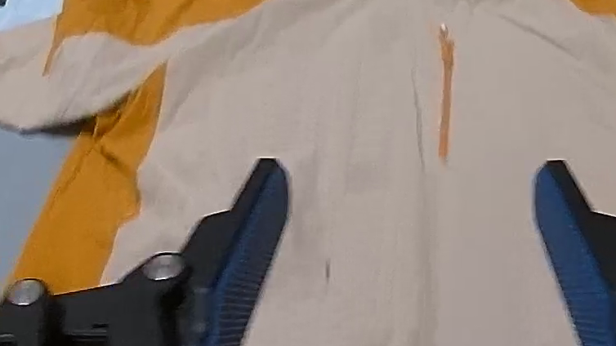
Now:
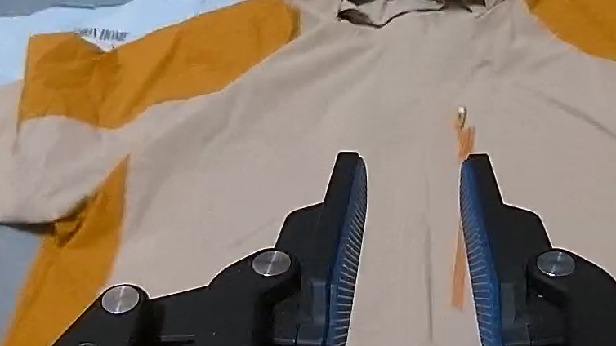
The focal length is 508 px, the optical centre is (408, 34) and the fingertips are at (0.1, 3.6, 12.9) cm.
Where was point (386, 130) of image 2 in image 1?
[383, 41]
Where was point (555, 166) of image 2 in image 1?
[516, 66]
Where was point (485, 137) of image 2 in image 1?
[463, 46]
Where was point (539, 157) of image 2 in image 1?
[504, 60]
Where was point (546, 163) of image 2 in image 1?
[509, 65]
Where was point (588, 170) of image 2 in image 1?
[542, 70]
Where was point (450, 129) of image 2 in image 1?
[435, 40]
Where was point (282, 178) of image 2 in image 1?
[300, 78]
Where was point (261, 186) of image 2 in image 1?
[283, 83]
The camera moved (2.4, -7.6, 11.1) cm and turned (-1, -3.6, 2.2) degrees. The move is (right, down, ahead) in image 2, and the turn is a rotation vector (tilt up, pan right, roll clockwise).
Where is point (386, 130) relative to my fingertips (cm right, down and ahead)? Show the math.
Same point in image 1: (383, 41)
Lens distortion: small
With the camera's turn undone = (383, 41) rotated by (1, 3.6, -2.2) degrees = (415, 32)
Shift in y = 32 - 130 = -98 px
Pixels from centre = 32 - 34 = -2 px
Depth = (focal length · move down - pixels from centre · move ahead) / shift = (508 · (-7.6) - (-2) · 11.1) / (-98) = (-3860.8 - (-22.2)) / (-98) = -3838.6 / (-98) = 39.2 cm
Right of the camera = (x - centre x) · depth / focal length = (386 - 408) · 39.2 / 508 = -1.7 cm
Down from the camera = (y - centre y) · depth / focal length = (130 - 34) · 39.2 / 508 = 7.4 cm
Offset = (right, down, depth) - fingertips = (-1.7, 7.4, 39.2) - (0.1, 3.6, 12.9) = (-1.8, 3.8, 26.3) cm
Between the fingers? no
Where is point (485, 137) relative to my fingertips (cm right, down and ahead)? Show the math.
Same point in image 1: (463, 46)
Lens distortion: small
With the camera's turn undone = (463, 46) rotated by (1, 3.6, -2.2) degrees = (496, 34)
Shift in y = 34 - 137 = -103 px
Pixels from centre = 34 - 34 = 0 px
Depth = (focal length · move down - pixels from centre · move ahead) / shift = (508 · (-7.6) - 0 · 11.1) / (-103) = (-3860.8 - 0) / (-103) = -3860.8 / (-103) = 37.5 cm
Right of the camera ≈ 5.8 cm
Down from the camera ≈ 7.8 cm
Offset = (right, down, depth) - fingertips = (5.8, 7.8, 37.5) - (0.1, 3.6, 12.9) = (5.7, 4.2, 24.6) cm
Between the fingers? no
